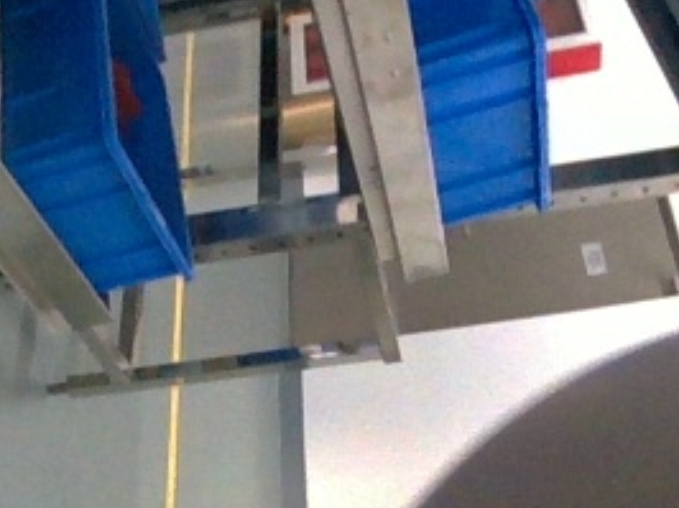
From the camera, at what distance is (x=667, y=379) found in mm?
83

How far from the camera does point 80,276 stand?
155.0cm

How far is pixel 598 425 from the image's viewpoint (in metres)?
0.082

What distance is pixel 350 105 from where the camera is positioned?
4.221 feet

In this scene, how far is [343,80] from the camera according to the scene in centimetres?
124.7

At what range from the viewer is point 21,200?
54.03 inches
